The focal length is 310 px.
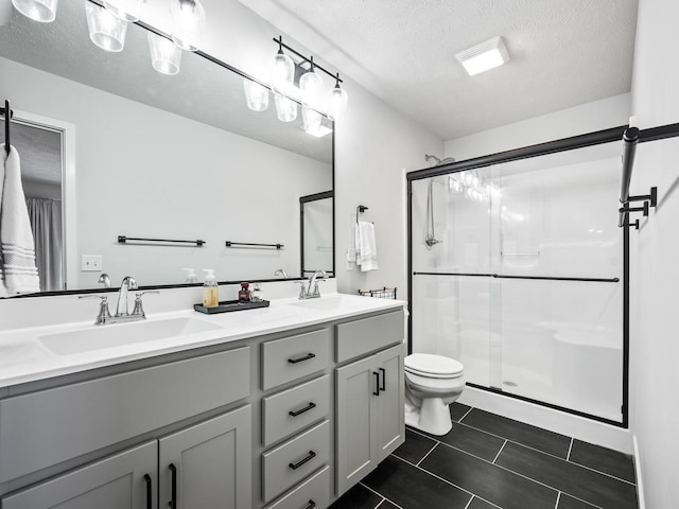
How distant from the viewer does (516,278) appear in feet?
8.06

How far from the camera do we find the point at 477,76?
2301 mm

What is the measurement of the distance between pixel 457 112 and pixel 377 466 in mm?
2813

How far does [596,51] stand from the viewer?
2.01m

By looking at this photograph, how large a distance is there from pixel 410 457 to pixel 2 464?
1755 mm

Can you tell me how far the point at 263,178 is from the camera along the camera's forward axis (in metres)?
1.77

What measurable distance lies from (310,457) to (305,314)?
22.4 inches

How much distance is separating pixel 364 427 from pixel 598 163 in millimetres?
2421

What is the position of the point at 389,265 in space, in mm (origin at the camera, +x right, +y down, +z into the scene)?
(424, 94, 2648)

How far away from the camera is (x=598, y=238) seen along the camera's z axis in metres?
2.21

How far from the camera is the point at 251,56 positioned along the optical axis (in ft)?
5.65

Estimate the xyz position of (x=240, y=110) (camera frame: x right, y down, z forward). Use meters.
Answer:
(-0.53, -0.77, 1.68)

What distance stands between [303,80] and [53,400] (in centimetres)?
183

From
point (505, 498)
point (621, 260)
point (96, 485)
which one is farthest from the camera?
point (621, 260)

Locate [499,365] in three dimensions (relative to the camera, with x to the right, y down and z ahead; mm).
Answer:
(1249, 867, 2459)

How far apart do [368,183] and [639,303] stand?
67.6 inches

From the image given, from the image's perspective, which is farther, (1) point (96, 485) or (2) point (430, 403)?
(2) point (430, 403)

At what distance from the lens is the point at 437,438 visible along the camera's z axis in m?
2.00

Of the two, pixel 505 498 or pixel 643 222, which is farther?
pixel 505 498

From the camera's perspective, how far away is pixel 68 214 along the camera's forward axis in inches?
45.2

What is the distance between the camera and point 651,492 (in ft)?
3.34

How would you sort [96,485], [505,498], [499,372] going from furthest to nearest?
1. [499,372]
2. [505,498]
3. [96,485]

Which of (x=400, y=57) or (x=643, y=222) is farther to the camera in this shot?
(x=400, y=57)
